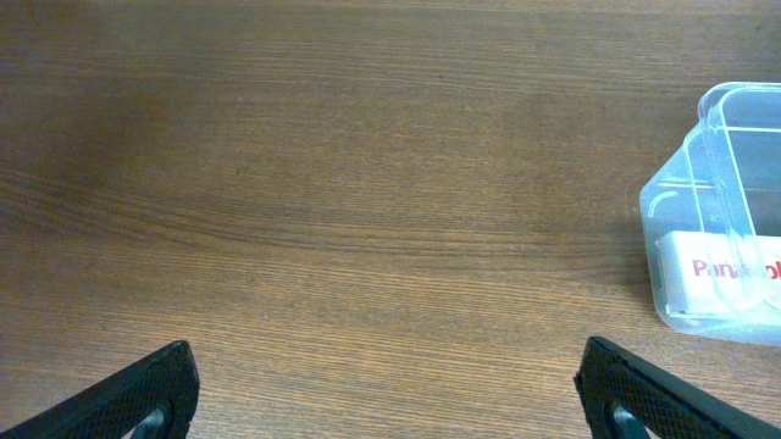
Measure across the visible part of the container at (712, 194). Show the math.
Actual size ≈ 16.0 cm
Edges: (710, 90), (710, 337)
Size in pixels = 337 - 90 = 247 px
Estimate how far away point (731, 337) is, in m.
0.26
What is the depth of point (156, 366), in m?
0.08
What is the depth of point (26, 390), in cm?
27.9
